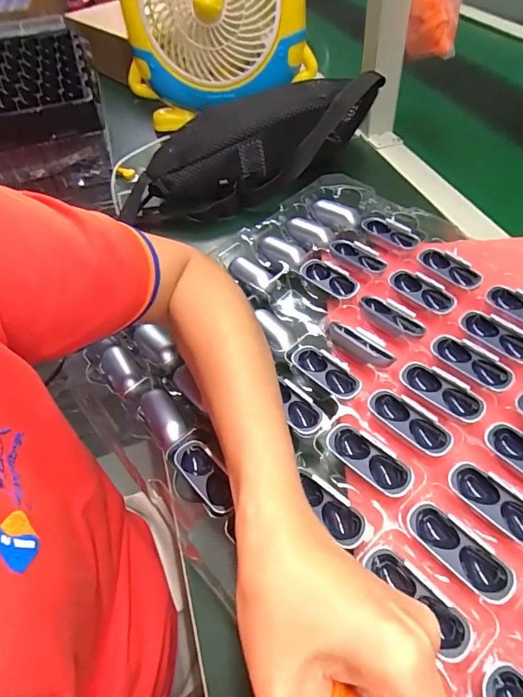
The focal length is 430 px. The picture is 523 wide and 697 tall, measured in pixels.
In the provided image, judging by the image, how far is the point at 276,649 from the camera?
15.3 cm

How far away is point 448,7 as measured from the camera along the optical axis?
1.526 feet

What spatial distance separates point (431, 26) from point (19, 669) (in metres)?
0.66

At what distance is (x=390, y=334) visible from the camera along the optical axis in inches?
13.30

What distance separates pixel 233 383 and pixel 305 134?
0.37 meters

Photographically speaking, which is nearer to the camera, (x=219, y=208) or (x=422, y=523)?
(x=422, y=523)

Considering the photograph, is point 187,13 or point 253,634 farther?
point 187,13

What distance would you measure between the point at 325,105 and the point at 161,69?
26.5 cm

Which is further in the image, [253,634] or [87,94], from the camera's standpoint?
[87,94]

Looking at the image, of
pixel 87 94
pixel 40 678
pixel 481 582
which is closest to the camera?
pixel 40 678

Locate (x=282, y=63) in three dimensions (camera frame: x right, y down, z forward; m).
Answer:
(0.031, -0.405, 0.619)

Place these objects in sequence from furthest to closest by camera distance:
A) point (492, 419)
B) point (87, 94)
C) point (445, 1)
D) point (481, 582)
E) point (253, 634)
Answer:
point (87, 94)
point (445, 1)
point (492, 419)
point (481, 582)
point (253, 634)

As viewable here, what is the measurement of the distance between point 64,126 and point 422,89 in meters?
0.56

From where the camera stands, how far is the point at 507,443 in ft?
0.89

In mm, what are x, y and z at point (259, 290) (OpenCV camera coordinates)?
(-2, -52, 390)

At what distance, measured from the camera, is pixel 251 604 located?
166 millimetres

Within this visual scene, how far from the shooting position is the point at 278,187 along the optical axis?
0.51 metres

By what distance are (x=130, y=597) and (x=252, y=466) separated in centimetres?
21.0

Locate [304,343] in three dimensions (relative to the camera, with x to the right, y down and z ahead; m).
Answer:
(0.034, -0.004, 0.341)

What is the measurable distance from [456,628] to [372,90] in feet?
1.68

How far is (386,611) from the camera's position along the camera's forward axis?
15.0cm

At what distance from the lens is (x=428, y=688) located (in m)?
0.13

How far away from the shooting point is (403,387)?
0.30 metres
